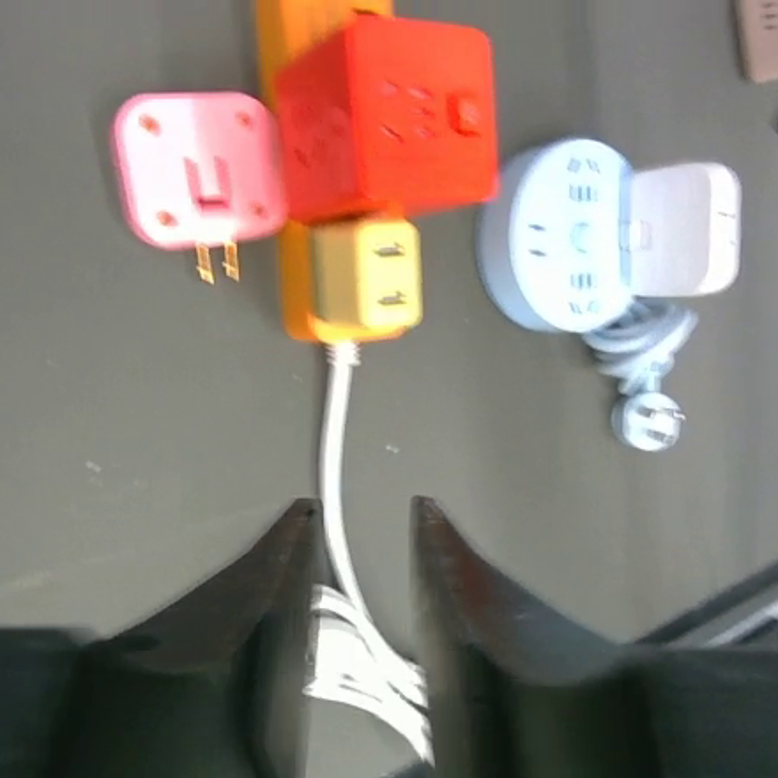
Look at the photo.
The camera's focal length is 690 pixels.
Answer: to be horizontally centred in the photo, the round blue socket moves left.
Horizontal move in the image needed to bring the round blue socket to the red plug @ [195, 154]: left.
